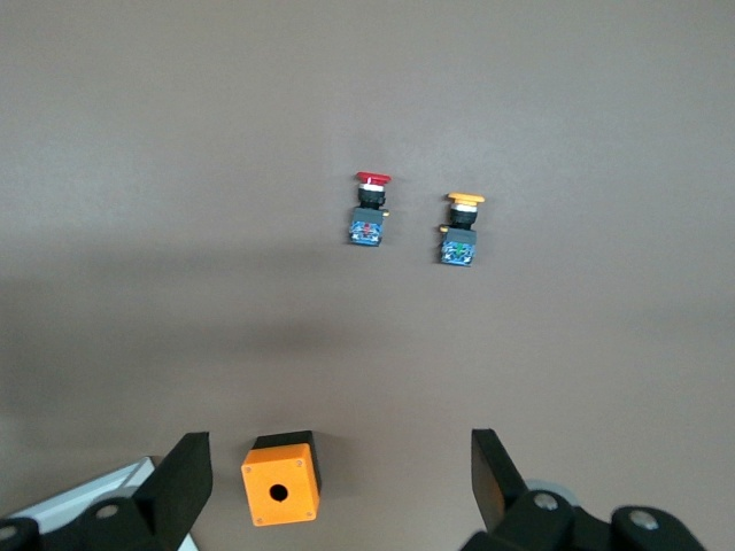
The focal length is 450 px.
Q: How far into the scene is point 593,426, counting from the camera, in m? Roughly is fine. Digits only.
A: 0.54
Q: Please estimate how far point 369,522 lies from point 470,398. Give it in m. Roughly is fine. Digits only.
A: 0.21
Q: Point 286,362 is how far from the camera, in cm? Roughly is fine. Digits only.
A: 53
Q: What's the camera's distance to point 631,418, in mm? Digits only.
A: 534
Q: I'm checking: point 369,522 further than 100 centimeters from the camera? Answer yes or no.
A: no
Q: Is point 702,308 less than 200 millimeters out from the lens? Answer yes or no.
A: no
